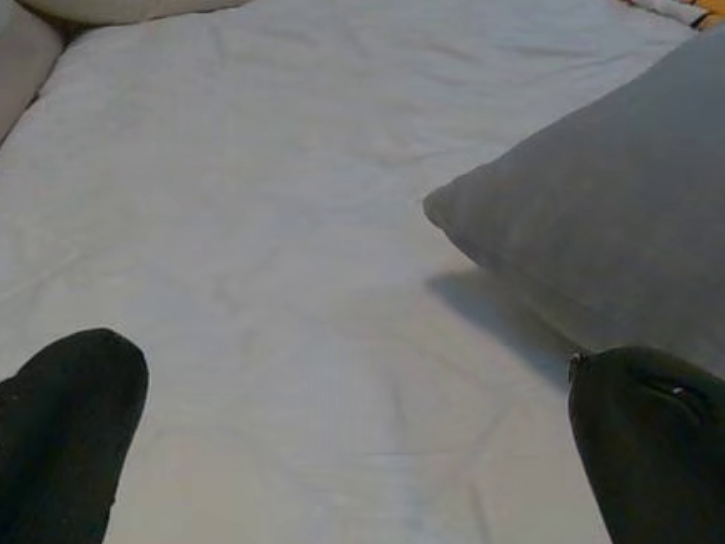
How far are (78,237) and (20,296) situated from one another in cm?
8.0

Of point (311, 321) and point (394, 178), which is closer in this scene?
point (311, 321)

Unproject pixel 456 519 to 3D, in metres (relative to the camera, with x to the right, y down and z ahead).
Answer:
(0.041, 0.111, 0.306)

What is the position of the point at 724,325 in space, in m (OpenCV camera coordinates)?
(0.129, 0.020, 0.258)

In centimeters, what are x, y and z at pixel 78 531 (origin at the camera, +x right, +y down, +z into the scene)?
(-3.2, 2.9, 7.3)

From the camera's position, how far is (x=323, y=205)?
0.54 m

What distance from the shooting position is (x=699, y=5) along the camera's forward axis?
0.76 meters

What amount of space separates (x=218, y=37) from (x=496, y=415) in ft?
2.37

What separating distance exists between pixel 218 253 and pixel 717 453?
0.45m

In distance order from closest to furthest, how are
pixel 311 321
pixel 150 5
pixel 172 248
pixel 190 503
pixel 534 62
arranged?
pixel 190 503 → pixel 311 321 → pixel 172 248 → pixel 534 62 → pixel 150 5

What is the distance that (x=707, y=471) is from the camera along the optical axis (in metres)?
0.07

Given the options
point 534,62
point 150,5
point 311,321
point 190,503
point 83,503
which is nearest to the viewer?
point 83,503

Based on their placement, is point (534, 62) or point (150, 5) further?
point (150, 5)

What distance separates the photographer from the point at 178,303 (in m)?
0.46

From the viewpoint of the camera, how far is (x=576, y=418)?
0.10 meters

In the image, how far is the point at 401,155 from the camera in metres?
0.59

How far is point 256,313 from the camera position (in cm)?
43.9

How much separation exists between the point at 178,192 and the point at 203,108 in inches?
7.02

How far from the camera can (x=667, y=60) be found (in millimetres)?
365

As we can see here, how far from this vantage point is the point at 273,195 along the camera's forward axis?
1.844 ft

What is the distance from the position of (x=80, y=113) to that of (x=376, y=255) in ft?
1.54

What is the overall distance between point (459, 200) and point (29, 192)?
1.450ft

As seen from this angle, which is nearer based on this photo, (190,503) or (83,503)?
(83,503)
